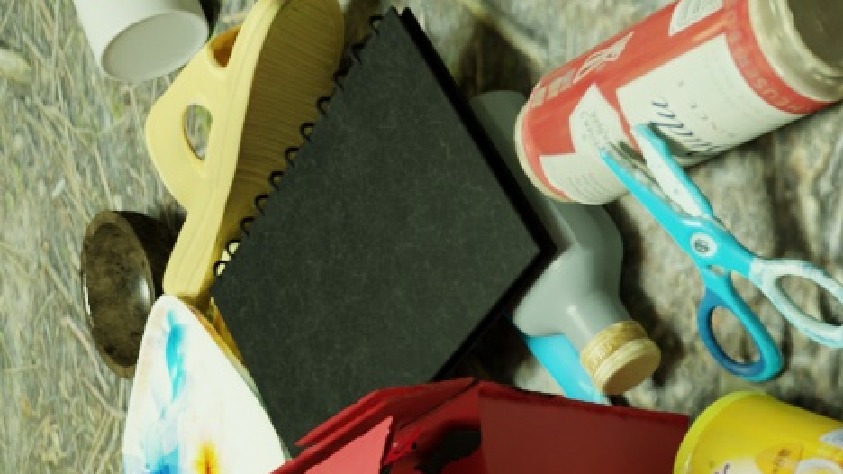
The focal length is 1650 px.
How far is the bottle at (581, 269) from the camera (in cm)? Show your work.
Endpoints: (502, 91), (606, 396)
Real size ≈ 15.9 cm
Apparent size = sqrt((606 - 502)^2 + (396 - 91)^2) = 322 px
Depth = focal length * real size / apparent size = 1650 * 15.9 / 322 = 81.5 cm
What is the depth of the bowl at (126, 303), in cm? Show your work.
Endpoints: (153, 216), (114, 371)
Real size ≈ 11.6 cm
Apparent size = sqrt((153 - 114)^2 + (371 - 216)^2) = 160 px
Depth = focal length * real size / apparent size = 1650 * 11.6 / 160 = 119.6 cm
